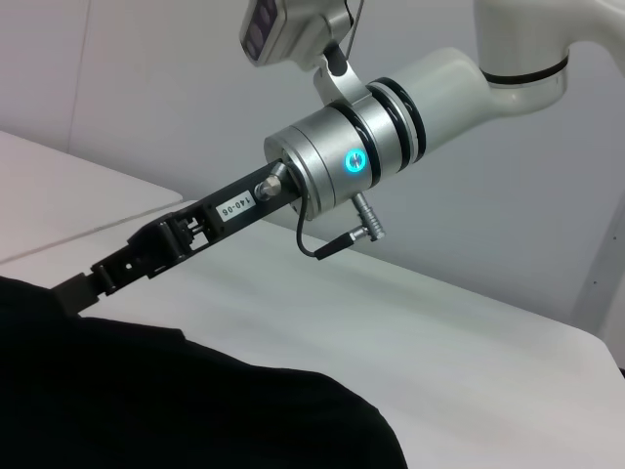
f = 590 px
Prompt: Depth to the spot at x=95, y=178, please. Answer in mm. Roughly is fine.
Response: The spot at x=95, y=178 has a depth from the camera of 819mm.

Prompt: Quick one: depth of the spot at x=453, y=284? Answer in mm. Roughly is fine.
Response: From the lens, the spot at x=453, y=284 is about 818mm away.

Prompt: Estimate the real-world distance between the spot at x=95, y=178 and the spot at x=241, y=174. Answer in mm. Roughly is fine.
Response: Measured in 3D, the distance from the spot at x=95, y=178 to the spot at x=241, y=174 is 201mm.

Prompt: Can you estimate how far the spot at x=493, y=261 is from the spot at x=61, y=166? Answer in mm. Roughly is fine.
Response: The Euclidean distance from the spot at x=61, y=166 to the spot at x=493, y=261 measures 605mm.

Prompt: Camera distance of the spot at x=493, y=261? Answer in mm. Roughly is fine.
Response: Judging by eye, the spot at x=493, y=261 is 803mm from the camera.

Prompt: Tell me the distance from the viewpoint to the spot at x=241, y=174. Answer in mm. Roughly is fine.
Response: The distance from the camera to the spot at x=241, y=174 comes out to 868mm.

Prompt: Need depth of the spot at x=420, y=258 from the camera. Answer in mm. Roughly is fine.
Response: Along the camera's viewing axis, the spot at x=420, y=258 is 825mm out.

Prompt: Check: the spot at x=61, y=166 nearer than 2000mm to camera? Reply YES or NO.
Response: YES.

